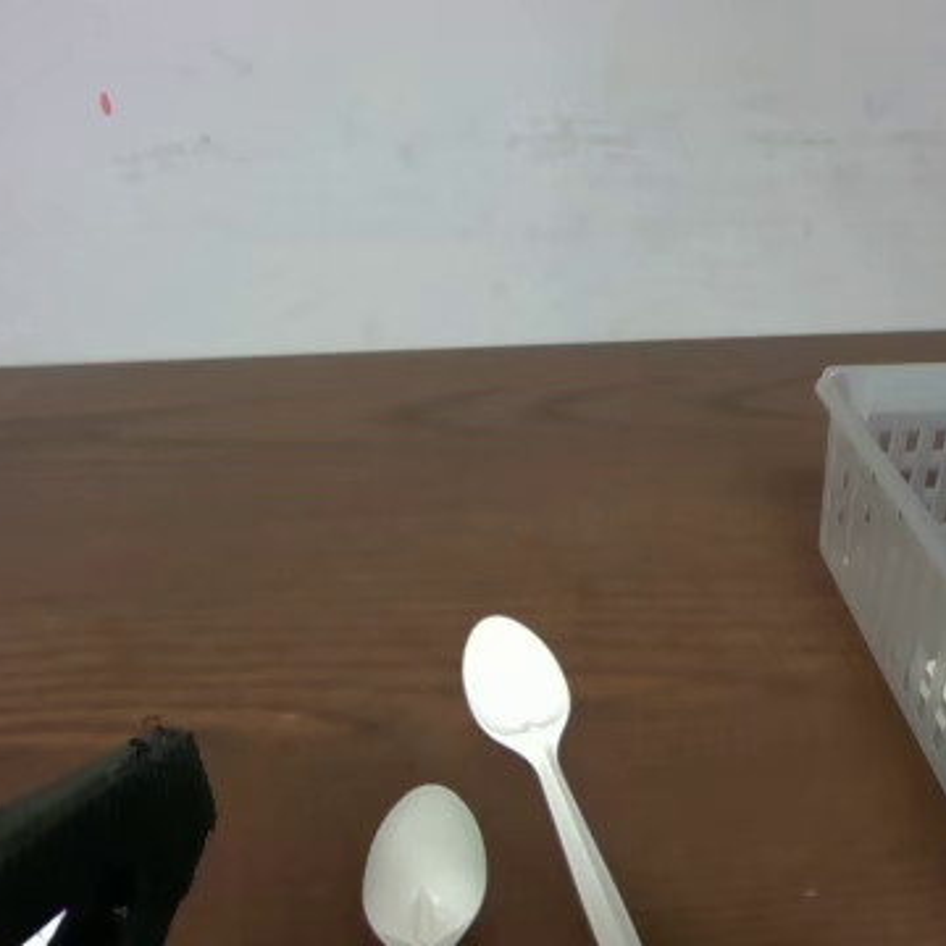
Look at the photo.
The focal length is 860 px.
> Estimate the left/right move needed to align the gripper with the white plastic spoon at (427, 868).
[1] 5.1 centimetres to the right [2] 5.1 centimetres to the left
2
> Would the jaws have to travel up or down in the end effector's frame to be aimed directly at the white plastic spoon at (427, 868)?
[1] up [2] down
2
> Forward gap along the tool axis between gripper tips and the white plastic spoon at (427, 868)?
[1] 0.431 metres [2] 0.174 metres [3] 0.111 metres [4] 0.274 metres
3
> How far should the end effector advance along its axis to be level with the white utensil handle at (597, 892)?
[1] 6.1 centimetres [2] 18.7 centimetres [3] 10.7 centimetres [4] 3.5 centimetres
3
